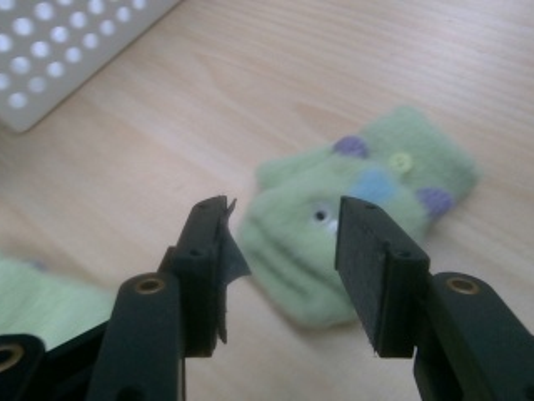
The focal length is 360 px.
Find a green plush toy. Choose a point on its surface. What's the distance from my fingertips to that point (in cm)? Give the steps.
Where the fingertips would meet: at (278, 221), depth ≈ 11.2 cm
Green plush toy: at (396, 166), depth ≈ 17.0 cm
Ahead = object depth − fingertip depth = 17.0 − 11.2 = 5.8 cm
Right of the fingertips ≈ 6.0 cm
Down from the fingertips ≈ -2.3 cm
Straight-line distance = √(ahead² + right² + down²) = √(5.8² + 6.0² + (-2.3)²) = 8.7 cm
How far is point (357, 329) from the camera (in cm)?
15.5
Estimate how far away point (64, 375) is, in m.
0.061
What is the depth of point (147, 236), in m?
0.190
